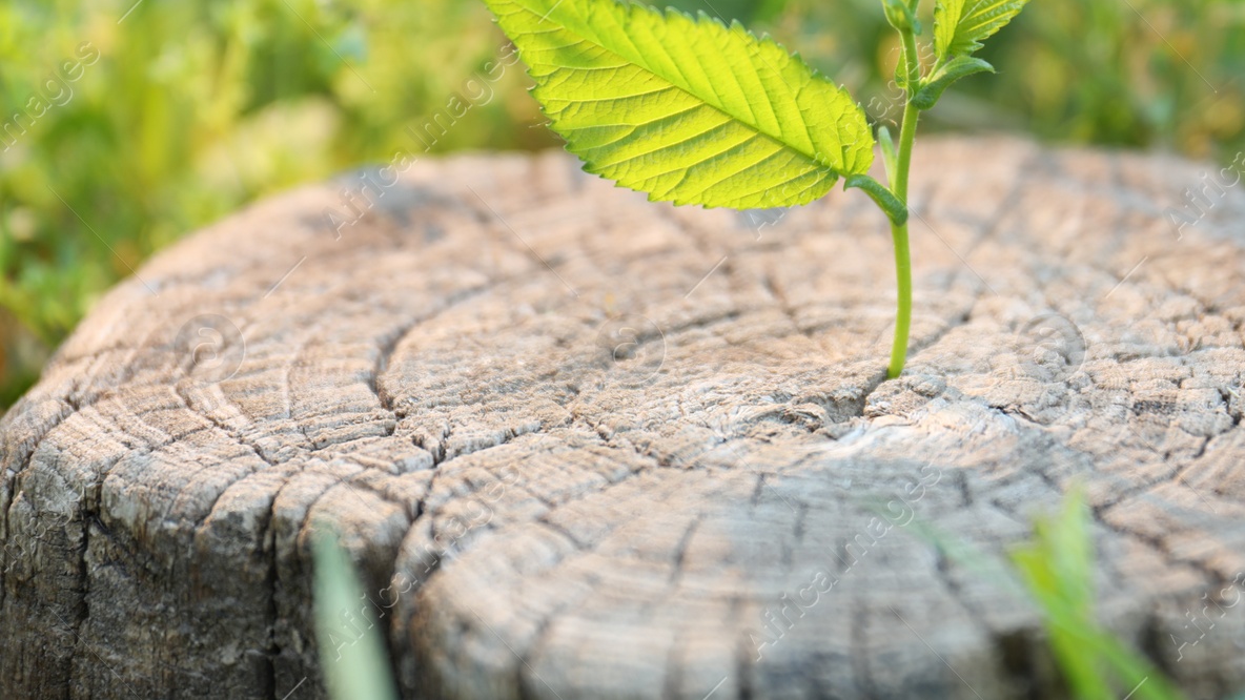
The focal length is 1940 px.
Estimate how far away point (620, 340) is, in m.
0.32
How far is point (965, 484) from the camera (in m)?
0.27
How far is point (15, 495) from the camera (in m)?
0.29
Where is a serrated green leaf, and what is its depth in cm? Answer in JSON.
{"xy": [673, 97], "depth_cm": 28.0}
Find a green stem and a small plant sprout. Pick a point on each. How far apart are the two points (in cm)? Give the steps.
Green stem: pixel (902, 192), depth ≈ 28.6 cm
Small plant sprout: pixel (757, 86), depth ≈ 28.0 cm
Difference across the image ≈ 2.6 cm
Depth difference = 28.6 - 28.0 = 0.6 cm
Straight-line distance = √(difference across the image² + depth difference²) = √(2.6² + 0.6²) = 2.7 cm
